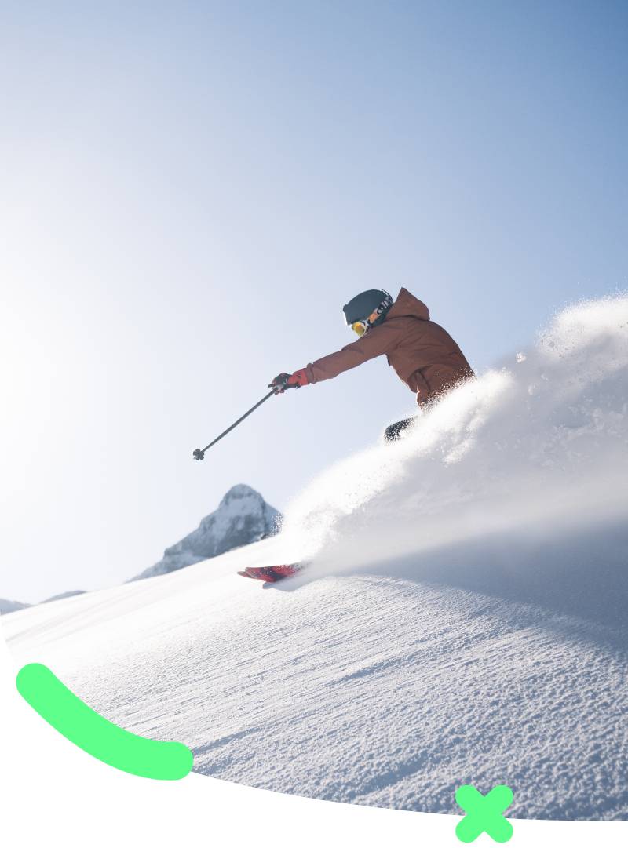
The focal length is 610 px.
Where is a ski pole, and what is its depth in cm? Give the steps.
Pixel: (202, 452)
Opposite edges: (195, 458), (275, 390)
Apparent size = sqrt((275 - 195)^2 + (458 - 390)^2) = 105 px
Physical size: about 74.1 cm
Depth = focal length * physical size / apparent size = 610 * 74.1 / 105 = 430.5 cm
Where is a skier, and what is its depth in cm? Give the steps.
Pixel: (398, 344)
Opposite edges: (278, 375), (461, 351)
Apparent size = sqrt((461 - 278)^2 + (375 - 351)^2) = 185 px
Physical size: about 112.3 cm
Depth = focal length * physical size / apparent size = 610 * 112.3 / 185 = 370.3 cm
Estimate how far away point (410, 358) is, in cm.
367.1
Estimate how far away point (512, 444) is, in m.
2.543
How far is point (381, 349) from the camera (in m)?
3.678
